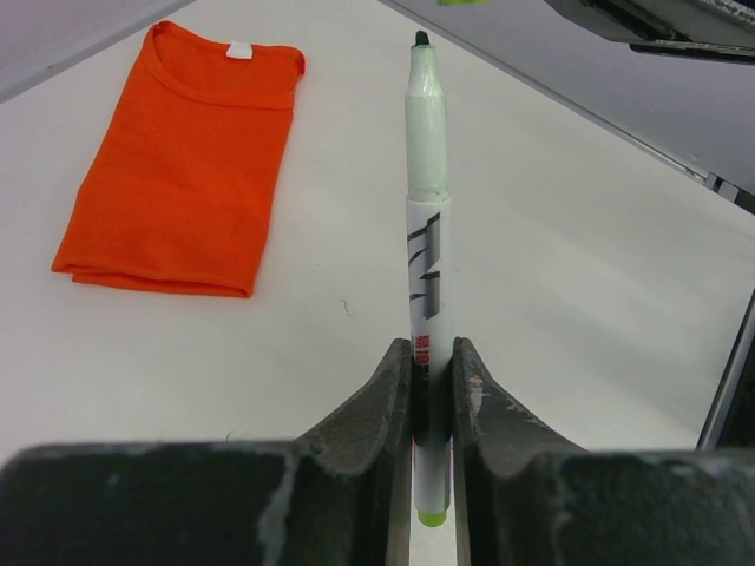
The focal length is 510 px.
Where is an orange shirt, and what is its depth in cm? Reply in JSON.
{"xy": [166, 230], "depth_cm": 42.3}
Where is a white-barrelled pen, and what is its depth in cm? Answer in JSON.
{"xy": [427, 205], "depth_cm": 10.4}
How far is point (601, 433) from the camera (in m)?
0.41
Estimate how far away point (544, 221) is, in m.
0.51
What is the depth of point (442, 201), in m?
0.10
